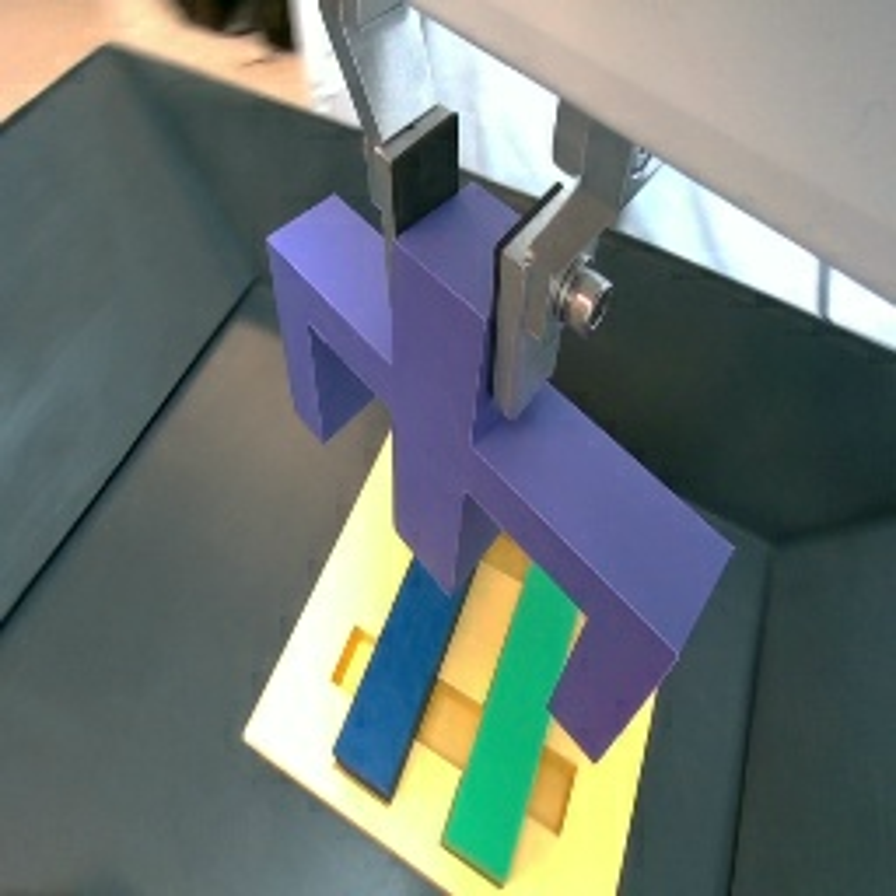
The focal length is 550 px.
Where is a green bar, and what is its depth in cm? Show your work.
Position in the image: (519, 719)
Edges: (485, 716), (543, 731)
Span in the image = sqrt((543 - 485)^2 + (731 - 716)^2) = 60 px
Real span: about 3.4 cm
Distance = focal length * real span / span in the image = 550 * 3.4 / 60 = 31.2 cm
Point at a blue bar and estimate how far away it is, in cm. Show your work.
Position in the image: (407, 666)
Edges: (368, 667), (427, 688)
Span in the image = sqrt((427 - 368)^2 + (688 - 667)^2) = 63 px
Real span: about 3.7 cm
Distance = focal length * real span / span in the image = 550 * 3.7 / 63 = 32.3 cm
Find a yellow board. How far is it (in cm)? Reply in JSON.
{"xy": [334, 687], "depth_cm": 35.5}
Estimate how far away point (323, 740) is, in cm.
34.0
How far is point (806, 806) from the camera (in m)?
0.336
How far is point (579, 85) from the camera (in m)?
0.076
